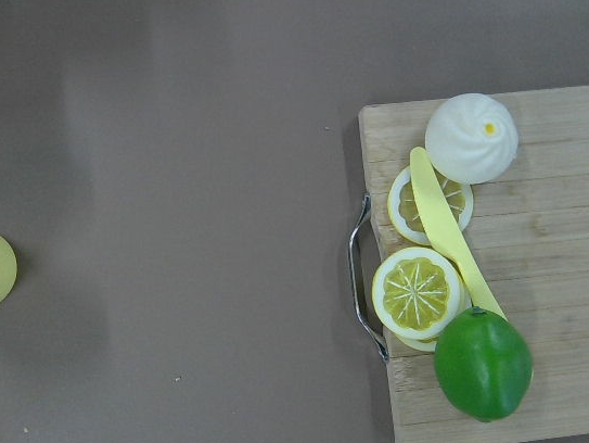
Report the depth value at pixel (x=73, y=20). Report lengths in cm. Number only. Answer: 37
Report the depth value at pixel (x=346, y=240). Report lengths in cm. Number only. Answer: 36
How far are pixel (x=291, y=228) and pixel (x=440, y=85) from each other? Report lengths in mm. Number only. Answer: 154
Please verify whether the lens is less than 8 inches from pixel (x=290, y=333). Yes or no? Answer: no
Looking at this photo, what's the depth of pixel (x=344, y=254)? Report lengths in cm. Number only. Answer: 36
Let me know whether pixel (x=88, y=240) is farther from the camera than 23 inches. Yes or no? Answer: no
